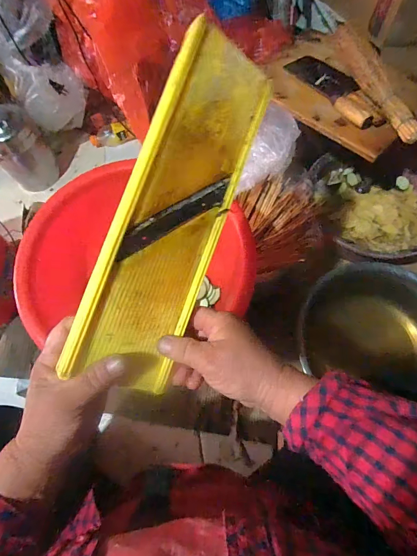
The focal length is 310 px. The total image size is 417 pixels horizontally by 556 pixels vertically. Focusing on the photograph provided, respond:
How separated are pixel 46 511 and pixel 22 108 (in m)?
0.92

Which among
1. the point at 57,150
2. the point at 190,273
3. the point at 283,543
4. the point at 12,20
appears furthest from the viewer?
the point at 57,150

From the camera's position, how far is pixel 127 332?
286 mm

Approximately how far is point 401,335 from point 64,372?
0.72 meters

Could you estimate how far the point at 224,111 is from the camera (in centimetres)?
30.6

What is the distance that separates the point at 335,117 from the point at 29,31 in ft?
2.65

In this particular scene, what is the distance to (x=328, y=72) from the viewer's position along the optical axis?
2.194 feet

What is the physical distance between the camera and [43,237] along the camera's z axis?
0.51 meters

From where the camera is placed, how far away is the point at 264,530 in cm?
20.8

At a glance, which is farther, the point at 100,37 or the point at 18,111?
the point at 18,111

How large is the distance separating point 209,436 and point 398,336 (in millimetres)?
489

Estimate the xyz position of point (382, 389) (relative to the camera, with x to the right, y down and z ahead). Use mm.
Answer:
(404, 258, 720)

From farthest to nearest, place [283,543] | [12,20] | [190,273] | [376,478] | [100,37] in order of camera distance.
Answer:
1. [12,20]
2. [100,37]
3. [190,273]
4. [376,478]
5. [283,543]

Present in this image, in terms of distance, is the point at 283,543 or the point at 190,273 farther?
the point at 190,273

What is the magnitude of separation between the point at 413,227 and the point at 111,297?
765 millimetres

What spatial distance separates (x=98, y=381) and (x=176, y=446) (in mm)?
496

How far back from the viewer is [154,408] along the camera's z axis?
68.8 centimetres

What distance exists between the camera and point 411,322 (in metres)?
0.70

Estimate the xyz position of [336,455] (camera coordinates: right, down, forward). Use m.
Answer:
(0.102, 0.141, 0.246)

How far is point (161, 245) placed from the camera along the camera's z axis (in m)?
0.30

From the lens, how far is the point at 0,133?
0.80 meters

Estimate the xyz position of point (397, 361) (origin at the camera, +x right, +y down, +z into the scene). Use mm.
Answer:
(434, 193, 711)

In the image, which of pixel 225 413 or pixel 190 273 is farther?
pixel 225 413
